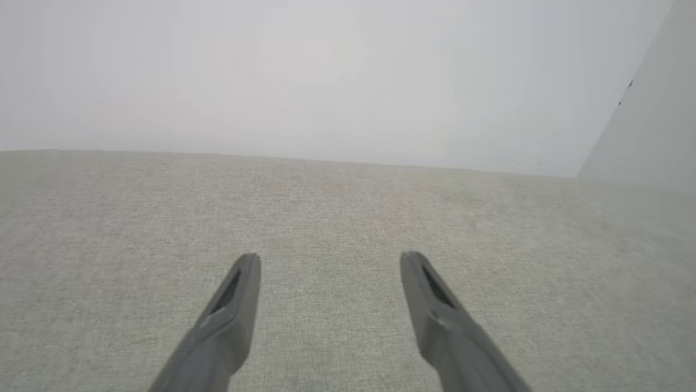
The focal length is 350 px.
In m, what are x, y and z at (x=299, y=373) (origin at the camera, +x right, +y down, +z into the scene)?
(-0.026, 0.095, 0.186)

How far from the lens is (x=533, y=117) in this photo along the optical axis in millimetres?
676

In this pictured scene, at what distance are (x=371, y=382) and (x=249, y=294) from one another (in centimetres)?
12.8

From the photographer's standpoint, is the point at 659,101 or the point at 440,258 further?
the point at 659,101

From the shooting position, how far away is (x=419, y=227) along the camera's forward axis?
0.316m

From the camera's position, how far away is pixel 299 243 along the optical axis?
27.4 cm

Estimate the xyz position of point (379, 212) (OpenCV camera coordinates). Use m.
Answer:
(0.029, 0.015, 0.329)

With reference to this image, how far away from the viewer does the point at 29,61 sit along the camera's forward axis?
0.444m

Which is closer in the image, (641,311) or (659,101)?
(641,311)

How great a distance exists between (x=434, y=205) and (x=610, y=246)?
170 millimetres

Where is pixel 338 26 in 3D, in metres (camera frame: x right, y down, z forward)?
(-0.014, -0.244, 0.517)

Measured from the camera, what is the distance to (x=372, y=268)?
260mm

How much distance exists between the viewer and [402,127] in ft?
2.047

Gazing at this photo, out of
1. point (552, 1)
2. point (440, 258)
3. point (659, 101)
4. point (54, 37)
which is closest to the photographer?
point (440, 258)

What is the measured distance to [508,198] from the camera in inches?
15.57

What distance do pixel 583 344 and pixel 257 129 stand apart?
1.613 ft

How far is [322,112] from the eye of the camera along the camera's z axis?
0.575 m

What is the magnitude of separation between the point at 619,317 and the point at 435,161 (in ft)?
1.455

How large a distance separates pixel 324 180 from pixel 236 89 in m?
0.249

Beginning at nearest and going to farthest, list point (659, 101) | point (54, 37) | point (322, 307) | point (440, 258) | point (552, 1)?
point (322, 307)
point (440, 258)
point (54, 37)
point (552, 1)
point (659, 101)

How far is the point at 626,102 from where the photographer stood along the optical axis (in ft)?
2.303

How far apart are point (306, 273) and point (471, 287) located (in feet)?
0.395

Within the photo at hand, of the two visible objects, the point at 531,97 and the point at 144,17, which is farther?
the point at 531,97
